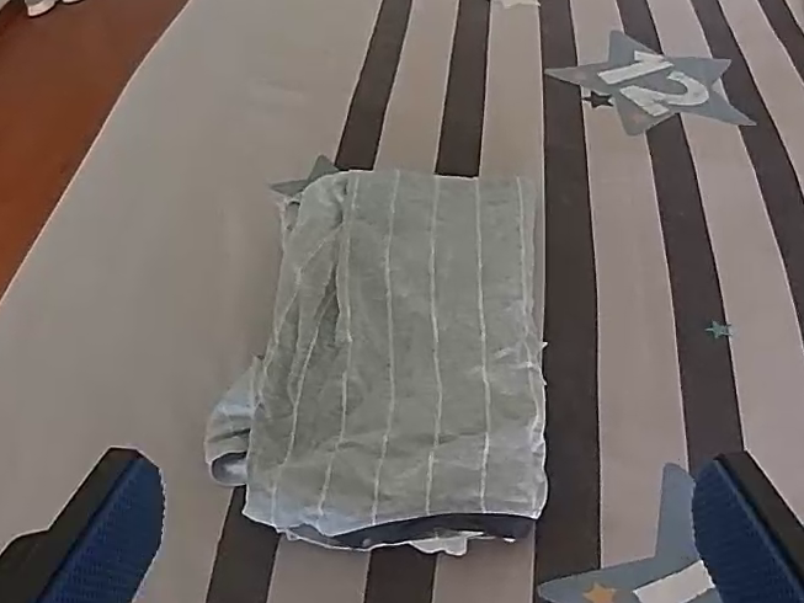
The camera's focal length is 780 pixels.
- distance from camera to the folded light blue-grey striped garment (centimeters): 52.5
- camera depth of the striped bed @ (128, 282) (centimeters): 63.7
- the folded light blue-grey striped garment physical width (centimeters): 19.8
